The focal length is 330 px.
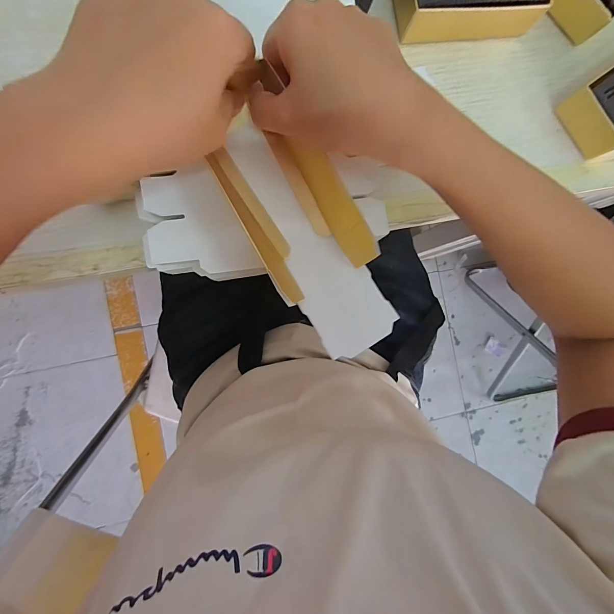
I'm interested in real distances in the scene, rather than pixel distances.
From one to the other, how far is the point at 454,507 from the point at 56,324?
3.433ft

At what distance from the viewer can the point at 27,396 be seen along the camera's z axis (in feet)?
2.92

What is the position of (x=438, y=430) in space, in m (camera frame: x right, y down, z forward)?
(0.415, 0.389, 1.044)

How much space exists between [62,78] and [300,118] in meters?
0.10

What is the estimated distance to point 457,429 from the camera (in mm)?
1051

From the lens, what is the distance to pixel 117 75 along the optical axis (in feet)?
0.43

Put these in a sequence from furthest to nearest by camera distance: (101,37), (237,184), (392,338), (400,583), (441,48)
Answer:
(392,338) → (441,48) → (237,184) → (400,583) → (101,37)

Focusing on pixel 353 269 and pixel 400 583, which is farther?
pixel 353 269

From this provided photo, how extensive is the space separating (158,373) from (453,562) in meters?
0.50

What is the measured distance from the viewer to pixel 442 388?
3.416 feet

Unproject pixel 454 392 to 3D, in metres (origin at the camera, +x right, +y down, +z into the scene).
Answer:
(0.465, 0.270, 1.048)

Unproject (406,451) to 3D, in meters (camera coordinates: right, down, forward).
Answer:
(0.070, 0.101, 0.233)

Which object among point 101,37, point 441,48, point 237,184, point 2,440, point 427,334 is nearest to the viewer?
point 101,37

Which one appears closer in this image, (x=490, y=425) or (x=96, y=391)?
(x=96, y=391)

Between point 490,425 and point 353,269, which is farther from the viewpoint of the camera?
point 490,425

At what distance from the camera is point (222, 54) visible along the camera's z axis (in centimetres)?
15.7

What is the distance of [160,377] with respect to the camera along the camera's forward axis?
0.55 m

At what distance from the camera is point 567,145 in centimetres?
29.5

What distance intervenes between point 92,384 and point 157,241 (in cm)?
89.8

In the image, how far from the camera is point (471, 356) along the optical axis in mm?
1061

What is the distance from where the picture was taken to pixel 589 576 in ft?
0.53

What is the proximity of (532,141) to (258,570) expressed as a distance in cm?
38.2

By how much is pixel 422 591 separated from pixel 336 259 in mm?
186
